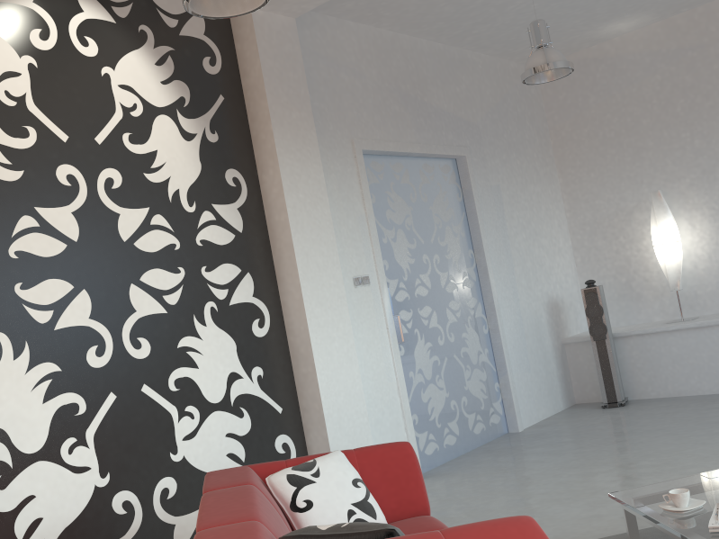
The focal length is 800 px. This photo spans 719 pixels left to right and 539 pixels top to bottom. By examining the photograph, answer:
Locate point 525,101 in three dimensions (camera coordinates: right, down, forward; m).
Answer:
(1.70, -1.73, 8.14)

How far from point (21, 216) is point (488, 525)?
2839 mm

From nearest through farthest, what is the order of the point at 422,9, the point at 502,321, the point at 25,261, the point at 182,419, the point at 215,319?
the point at 25,261 < the point at 182,419 < the point at 215,319 < the point at 422,9 < the point at 502,321

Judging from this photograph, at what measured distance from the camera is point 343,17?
6.05 metres

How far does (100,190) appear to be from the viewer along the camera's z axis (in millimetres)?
4249

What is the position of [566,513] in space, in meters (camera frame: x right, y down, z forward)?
(1.13, 1.33, 4.35)

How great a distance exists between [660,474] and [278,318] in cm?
251

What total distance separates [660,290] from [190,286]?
5.09 m

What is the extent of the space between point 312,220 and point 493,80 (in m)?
3.38

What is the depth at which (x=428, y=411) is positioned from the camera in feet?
20.3

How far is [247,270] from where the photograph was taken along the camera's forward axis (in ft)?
16.2

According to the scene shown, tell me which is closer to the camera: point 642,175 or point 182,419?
point 182,419

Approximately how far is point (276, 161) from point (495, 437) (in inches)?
128

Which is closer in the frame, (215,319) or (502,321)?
(215,319)

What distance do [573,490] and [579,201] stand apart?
165 inches

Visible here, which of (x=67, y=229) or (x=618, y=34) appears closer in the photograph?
(x=67, y=229)

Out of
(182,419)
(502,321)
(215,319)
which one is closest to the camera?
(182,419)

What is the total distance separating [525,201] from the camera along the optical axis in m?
7.77

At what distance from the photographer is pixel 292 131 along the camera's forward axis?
5144 millimetres

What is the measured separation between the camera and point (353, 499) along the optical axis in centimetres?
327

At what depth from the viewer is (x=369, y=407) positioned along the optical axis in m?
5.55

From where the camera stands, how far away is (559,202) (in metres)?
8.33

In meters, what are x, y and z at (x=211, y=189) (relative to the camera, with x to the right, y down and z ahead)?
(-0.89, -0.48, 4.83)
